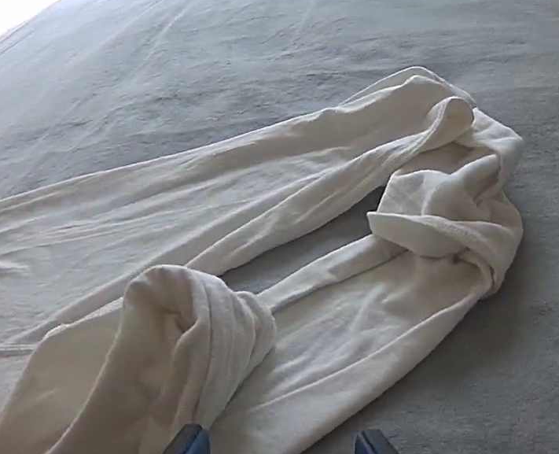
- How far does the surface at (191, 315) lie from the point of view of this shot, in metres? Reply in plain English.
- The camera is separated from the surface at (191, 315) by 0.172m.
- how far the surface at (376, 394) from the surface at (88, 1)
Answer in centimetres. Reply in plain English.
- The estimated distance from the surface at (88, 1) to the surface at (376, 394) is 100.8cm.
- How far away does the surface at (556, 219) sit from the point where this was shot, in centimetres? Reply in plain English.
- In camera coordinates, the surface at (556, 219) has a depth of 24.6cm.
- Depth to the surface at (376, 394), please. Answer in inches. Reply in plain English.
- The surface at (376, 394) sits 7.7in from the camera.
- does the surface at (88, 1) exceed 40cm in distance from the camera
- yes
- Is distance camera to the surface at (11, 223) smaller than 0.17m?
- no
